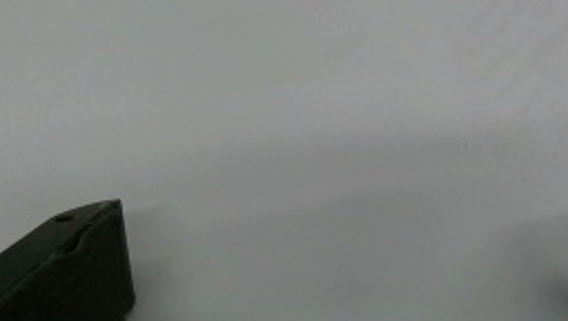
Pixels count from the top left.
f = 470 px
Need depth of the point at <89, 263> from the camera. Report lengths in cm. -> 7.8 centimeters
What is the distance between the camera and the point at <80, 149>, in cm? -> 14.3 centimeters
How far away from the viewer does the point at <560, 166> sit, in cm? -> 13.9 centimeters
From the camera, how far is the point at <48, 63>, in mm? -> 157 millimeters
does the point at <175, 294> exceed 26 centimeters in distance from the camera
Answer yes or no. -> no
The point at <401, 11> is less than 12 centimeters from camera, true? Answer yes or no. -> no
